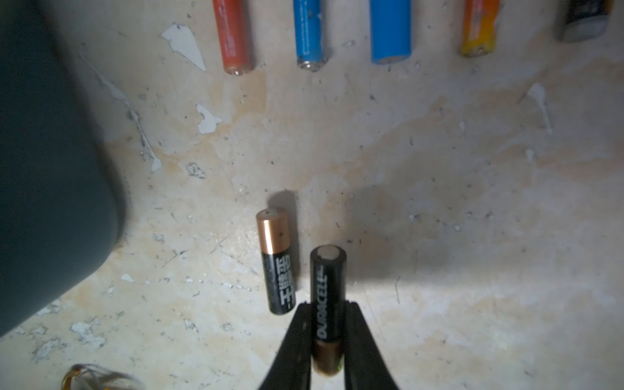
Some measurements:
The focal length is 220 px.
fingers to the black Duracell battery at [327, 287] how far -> 2.7 centimeters.
